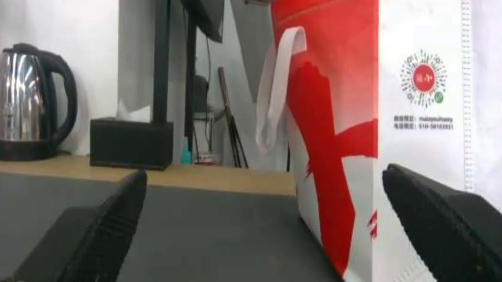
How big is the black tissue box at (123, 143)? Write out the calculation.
Real span ≈ 21.5 cm
Edges: (90, 141), (172, 146)
Span in the image = √((172 − 90)² + (146 − 141)²) = 82 px
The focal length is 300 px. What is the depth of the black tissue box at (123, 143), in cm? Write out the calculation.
Depth = focal length × real span ÷ span in the image = 300 × 21.5 ÷ 82 = 78.7 cm
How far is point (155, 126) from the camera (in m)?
0.808
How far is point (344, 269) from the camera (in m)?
0.339
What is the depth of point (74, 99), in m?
0.838
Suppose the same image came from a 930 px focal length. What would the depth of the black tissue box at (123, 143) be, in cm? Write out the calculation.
Depth = focal length × real span ÷ span in the image = 930 × 21.5 ÷ 82 = 243.8 cm
